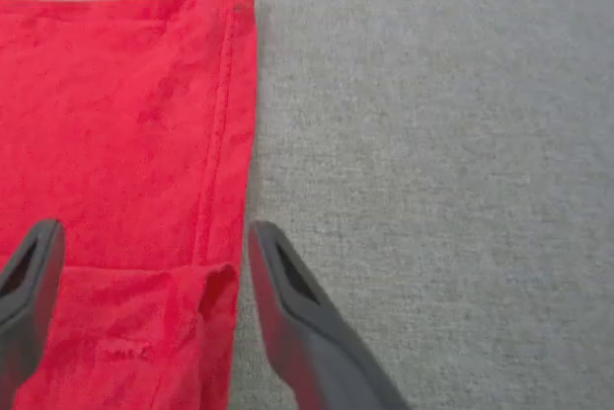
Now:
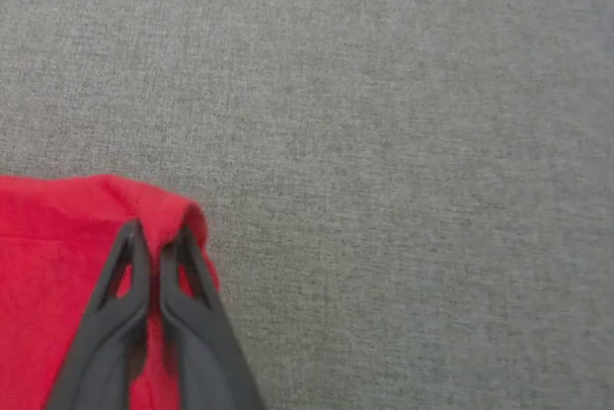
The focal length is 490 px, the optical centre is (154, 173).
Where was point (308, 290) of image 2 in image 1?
[322, 230]
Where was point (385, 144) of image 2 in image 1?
[381, 114]
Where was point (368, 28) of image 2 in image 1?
[357, 31]
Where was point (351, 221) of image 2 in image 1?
[357, 174]
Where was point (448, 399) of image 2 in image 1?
[465, 315]
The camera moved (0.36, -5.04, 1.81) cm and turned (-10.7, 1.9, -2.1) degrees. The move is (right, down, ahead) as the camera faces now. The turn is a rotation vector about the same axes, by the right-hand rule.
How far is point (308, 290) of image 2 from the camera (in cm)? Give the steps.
Match in image 1: (322, 230)
Lens distortion: small
Corrected for the turn = (322, 230) rotated by (10.7, -1.9, 2.1) degrees = (303, 144)
Parallax in y = 144 - 290 = -146 px
Pixels from centre = 144 - 173 = -29 px
Depth = (focal length * move down - pixels from centre * move ahead) / parallax = (490 * (-5.04) - (-29) * 1.81) / (-146) = (-2469.6 - (-52.49)) / (-146) = -2417.11 / (-146) = 16.6 cm
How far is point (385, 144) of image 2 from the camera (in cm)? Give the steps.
Match in image 1: (381, 114)
Lens distortion: small
Corrected for the turn = (381, 114) rotated by (10.7, -1.9, 2.1) degrees = (374, 28)
Parallax in y = 28 - 144 = -116 px
Pixels from centre = 28 - 173 = -145 px
Depth = (focal length * move down - pixels from centre * move ahead) / parallax = (490 * (-5.04) - (-145) * 1.81) / (-116) = (-2469.6 - (-262.45)) / (-116) = -2207.15 / (-116) = 19.0 cm
